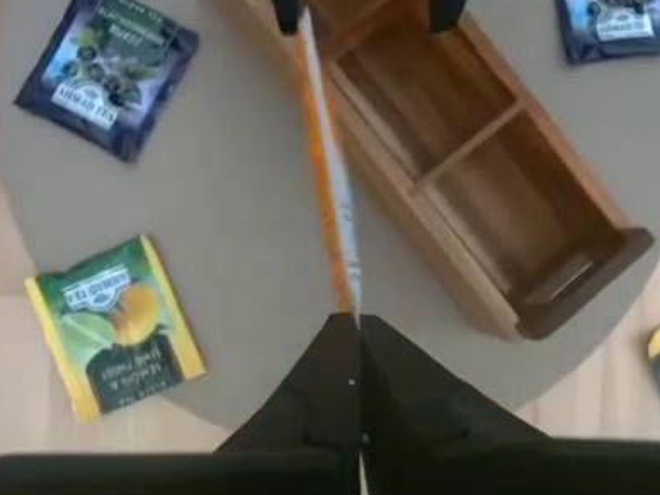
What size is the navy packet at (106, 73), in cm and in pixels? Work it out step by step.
True size ≈ 7.4 cm
Edges: (75, 131), (145, 5)
Size in pixels = √((145 − 75)² + (131 − 5)²) = 144 px
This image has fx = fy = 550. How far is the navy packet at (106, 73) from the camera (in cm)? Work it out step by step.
Distance from the camera = focal length × true size / size in pixels = 550 × 7.4 / 144 = 28.3 cm
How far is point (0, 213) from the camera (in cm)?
27.6
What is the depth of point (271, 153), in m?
0.288
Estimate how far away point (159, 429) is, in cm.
27.8
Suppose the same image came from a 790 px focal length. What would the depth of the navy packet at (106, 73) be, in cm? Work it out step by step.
Distance from the camera = focal length × true size / size in pixels = 790 × 7.4 / 144 = 40.6 cm
